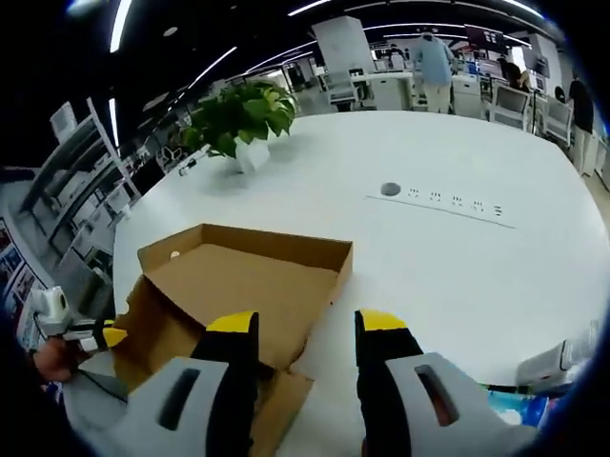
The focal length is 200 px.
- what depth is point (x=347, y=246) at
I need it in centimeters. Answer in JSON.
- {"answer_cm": 22.7}
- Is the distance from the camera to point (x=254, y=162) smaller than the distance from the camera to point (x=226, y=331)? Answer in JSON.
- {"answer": false}
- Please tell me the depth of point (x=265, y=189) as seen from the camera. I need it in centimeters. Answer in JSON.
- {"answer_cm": 49.1}
